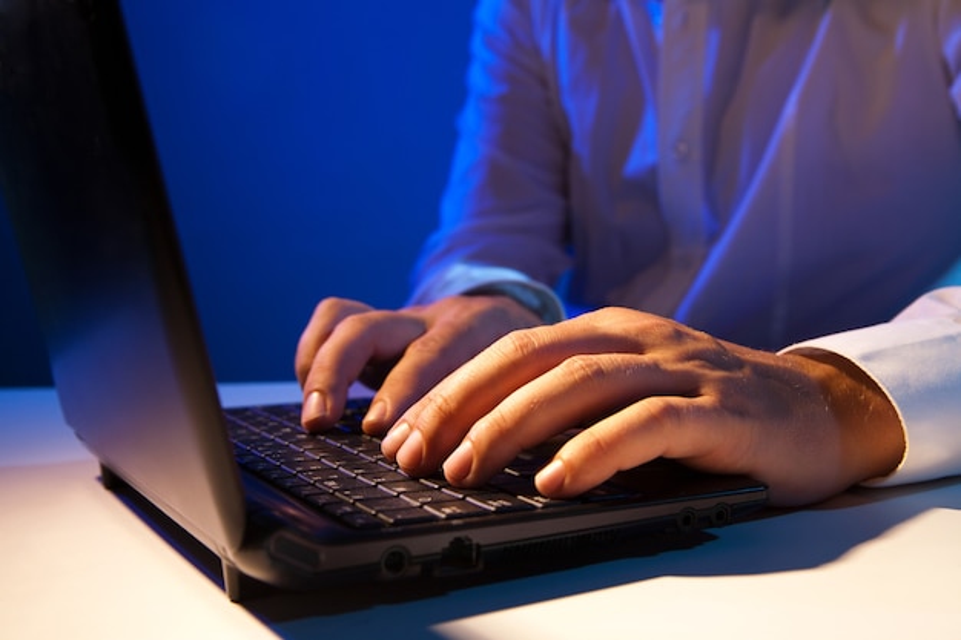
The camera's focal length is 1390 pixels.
Range to the laptop keyboard at pixel x=370, y=476? Tell me briefly.
Estimated at 478 millimeters.
